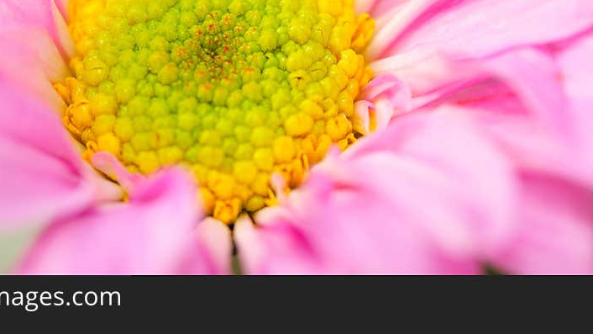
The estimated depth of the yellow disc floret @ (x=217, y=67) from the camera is 6.3 centimetres.
